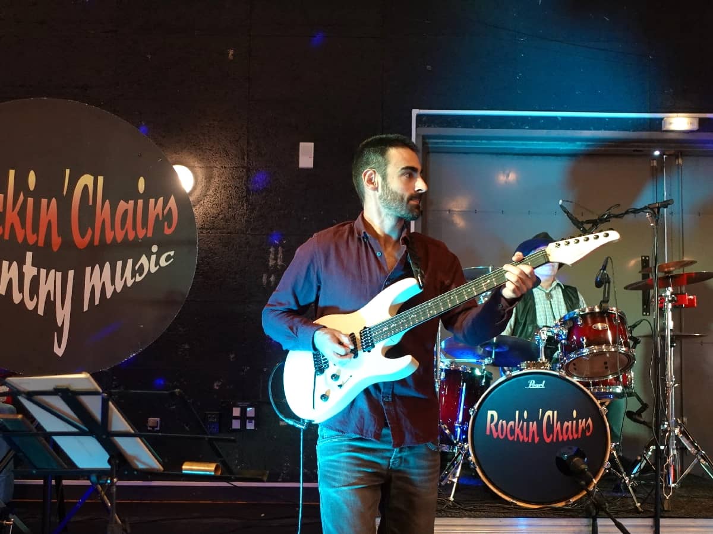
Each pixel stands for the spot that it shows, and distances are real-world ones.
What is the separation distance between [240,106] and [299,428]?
269cm

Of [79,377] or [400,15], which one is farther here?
[400,15]

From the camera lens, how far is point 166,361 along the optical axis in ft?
18.4

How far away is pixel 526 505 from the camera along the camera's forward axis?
4.62 meters

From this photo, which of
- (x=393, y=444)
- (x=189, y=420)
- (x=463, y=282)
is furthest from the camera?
(x=189, y=420)

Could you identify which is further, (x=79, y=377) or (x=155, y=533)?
(x=155, y=533)

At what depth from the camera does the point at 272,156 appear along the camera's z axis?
5.74 meters

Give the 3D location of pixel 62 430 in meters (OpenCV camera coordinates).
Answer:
(-1.22, 0.68, 2.87)

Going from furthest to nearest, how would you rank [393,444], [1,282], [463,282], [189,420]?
[189,420] > [1,282] > [463,282] > [393,444]

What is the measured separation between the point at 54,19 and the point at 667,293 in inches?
214

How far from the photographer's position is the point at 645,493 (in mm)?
5218

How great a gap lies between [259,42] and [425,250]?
3511 millimetres

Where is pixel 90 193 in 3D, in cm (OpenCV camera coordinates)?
(-182, -51, 473)

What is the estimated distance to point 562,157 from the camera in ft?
20.9

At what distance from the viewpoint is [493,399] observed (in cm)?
462

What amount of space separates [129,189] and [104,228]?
32 centimetres

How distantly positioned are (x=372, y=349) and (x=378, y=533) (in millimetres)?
691

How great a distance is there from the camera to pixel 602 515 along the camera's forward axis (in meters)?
4.71

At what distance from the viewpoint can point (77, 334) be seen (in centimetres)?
466

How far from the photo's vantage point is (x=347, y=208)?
18.7 feet

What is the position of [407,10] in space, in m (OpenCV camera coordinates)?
(0.43, -2.16, 5.83)

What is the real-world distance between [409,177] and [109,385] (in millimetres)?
3742

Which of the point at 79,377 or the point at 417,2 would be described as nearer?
the point at 79,377
